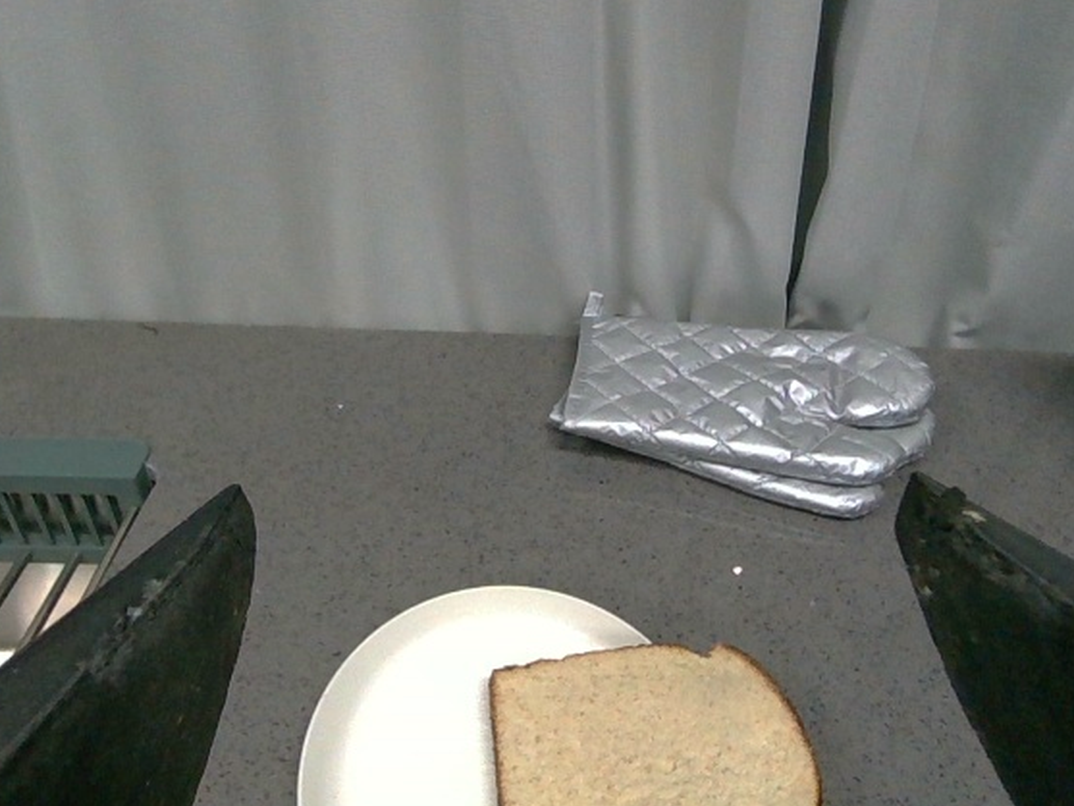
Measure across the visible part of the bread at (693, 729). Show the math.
Physical size: about 13.7 cm
Endpoints: (494, 729), (803, 729)
Size in the image = 803 - 494 = 309 px
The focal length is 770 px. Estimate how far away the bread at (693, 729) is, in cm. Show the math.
Depth = focal length * physical size / size in the image = 770 * 13.7 / 309 = 34.1 cm
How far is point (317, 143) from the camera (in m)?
0.59
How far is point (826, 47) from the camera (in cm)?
53.6
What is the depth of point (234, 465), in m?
0.52
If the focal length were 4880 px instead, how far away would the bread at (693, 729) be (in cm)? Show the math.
Depth = focal length * physical size / size in the image = 4880 * 13.7 / 309 = 216.4 cm
